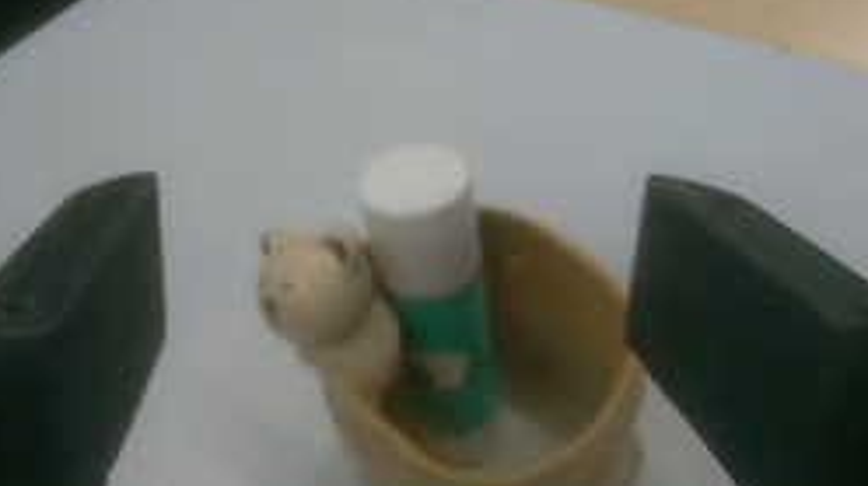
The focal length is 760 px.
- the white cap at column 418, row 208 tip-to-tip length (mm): 33
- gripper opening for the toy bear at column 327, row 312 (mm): 30
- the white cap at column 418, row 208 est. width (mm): 24
